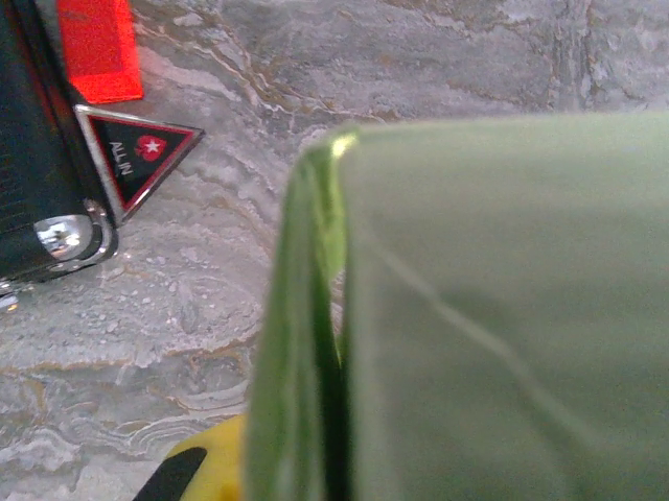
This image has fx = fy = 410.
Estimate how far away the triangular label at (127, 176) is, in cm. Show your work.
Actual span ≈ 6.0 cm
Endpoints: (119, 220), (140, 118)
Apparent span = √((140 − 119)² + (220 − 118)²) = 104 px
Distance from the camera = focal length × actual span / apparent span = 410 × 6.0 / 104 = 23.7 cm
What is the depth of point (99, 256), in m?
0.196
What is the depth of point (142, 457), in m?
0.222
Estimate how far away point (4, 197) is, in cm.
16.3
